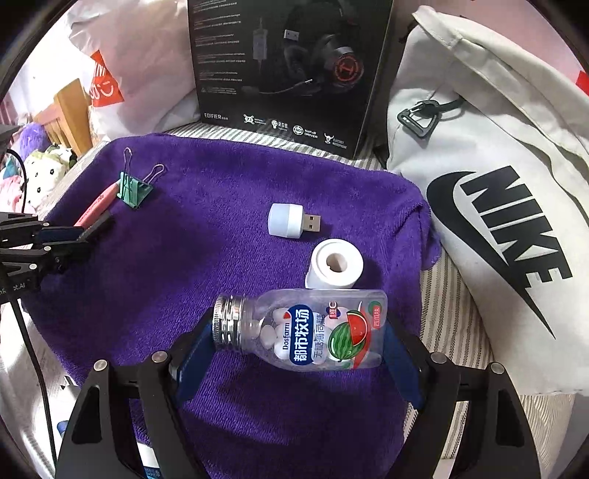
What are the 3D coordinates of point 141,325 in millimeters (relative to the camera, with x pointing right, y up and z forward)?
(-104, -49, 117)

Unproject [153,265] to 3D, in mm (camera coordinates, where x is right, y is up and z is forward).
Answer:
(-106, -10, 141)

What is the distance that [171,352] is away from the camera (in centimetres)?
7.1

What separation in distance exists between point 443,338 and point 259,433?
137mm

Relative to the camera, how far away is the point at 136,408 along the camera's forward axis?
86 mm

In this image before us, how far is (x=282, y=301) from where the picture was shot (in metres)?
0.098

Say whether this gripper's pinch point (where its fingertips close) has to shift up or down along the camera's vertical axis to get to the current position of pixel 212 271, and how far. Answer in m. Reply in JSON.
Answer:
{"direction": "up", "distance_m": 0.023}

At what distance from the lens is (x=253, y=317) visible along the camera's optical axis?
0.095 meters

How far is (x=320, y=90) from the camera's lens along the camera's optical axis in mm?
173

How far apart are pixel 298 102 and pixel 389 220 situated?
147 millimetres

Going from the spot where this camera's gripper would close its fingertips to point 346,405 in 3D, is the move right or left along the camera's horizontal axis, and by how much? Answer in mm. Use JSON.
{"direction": "right", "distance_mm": 25}

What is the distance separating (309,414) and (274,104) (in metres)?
0.267

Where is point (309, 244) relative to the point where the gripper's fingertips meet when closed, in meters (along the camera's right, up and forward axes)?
(0.006, 0.041, 0.029)

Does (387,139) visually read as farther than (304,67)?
Yes

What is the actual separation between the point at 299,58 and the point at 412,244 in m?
0.186

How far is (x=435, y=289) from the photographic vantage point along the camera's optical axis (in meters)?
0.152

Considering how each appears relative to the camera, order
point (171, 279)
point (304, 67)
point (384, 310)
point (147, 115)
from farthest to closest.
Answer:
point (147, 115) > point (304, 67) > point (171, 279) > point (384, 310)

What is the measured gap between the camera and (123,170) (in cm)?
18.3

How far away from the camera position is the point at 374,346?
0.093m

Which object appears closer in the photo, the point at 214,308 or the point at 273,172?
the point at 214,308

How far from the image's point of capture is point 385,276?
14.3cm

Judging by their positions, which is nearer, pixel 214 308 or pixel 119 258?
pixel 214 308

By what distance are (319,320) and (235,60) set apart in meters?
0.250

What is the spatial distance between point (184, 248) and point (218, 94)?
193 millimetres

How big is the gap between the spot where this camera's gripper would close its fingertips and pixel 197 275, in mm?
73

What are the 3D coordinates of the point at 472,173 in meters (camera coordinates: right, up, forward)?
(0.117, 0.052, 0.113)

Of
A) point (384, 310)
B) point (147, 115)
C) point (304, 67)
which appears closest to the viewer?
point (384, 310)
